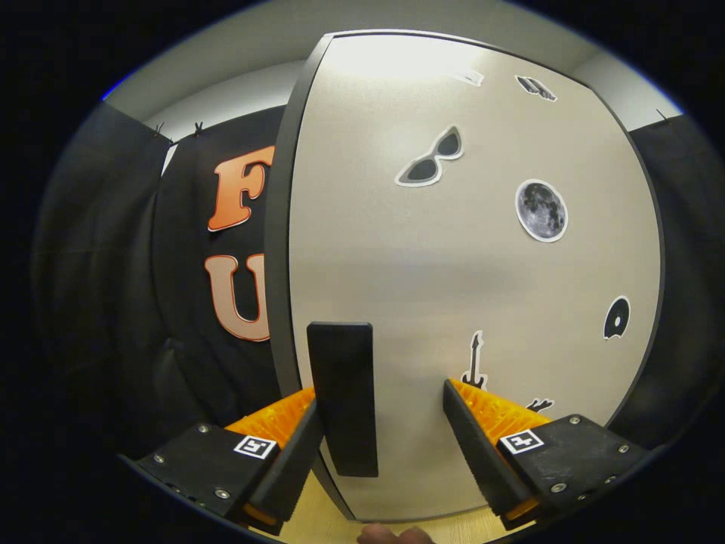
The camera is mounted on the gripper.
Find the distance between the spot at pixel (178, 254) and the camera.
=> Close to 27.2 in.
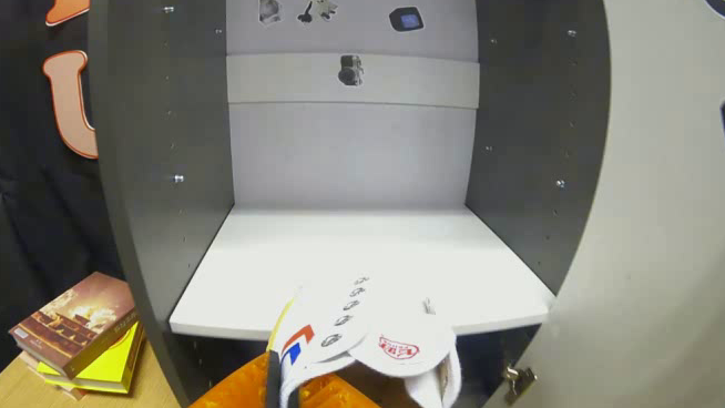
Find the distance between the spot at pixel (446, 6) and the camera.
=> Close to 17.1 in.
